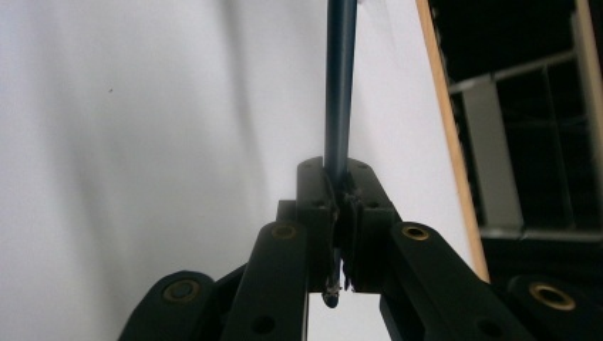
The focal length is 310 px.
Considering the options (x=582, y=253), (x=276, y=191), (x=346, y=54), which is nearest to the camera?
(x=346, y=54)

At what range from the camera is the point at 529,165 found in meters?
1.668

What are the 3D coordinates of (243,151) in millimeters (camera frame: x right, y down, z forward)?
(-35, -12, 192)

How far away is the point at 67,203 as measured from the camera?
0.131 m

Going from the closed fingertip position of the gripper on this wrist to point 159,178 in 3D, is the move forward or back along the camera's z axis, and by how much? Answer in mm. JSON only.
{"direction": "forward", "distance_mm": 45}

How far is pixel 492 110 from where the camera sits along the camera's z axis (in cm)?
145.8

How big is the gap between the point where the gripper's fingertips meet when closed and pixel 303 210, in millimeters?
36

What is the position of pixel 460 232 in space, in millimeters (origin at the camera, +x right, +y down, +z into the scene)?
(208, 81, 402)

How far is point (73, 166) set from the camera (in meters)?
0.133

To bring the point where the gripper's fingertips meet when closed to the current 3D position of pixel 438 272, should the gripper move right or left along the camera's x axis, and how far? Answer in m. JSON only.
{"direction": "right", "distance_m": 0.017}

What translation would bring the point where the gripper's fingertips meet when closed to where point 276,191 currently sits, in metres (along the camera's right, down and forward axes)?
(-0.025, 0.007, 0.094)

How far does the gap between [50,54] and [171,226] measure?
9.3 centimetres

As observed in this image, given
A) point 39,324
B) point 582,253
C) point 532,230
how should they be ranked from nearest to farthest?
1. point 39,324
2. point 532,230
3. point 582,253

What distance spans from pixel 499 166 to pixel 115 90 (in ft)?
5.539

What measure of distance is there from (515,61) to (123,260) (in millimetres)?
2174

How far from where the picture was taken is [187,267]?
162 mm

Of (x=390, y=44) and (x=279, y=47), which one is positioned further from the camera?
(x=390, y=44)

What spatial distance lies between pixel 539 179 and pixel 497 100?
570 millimetres

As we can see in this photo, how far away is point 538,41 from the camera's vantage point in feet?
5.409

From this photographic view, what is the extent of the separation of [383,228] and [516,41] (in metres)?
2.157

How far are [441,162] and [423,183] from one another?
6.2 centimetres

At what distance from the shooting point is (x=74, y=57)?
138 millimetres

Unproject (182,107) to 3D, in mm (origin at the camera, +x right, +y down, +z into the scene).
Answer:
(-65, -34, 169)

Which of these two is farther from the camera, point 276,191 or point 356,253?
point 276,191

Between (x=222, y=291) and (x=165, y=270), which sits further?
(x=165, y=270)

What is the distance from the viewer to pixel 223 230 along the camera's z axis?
0.178 metres

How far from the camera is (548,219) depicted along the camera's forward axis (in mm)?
1659
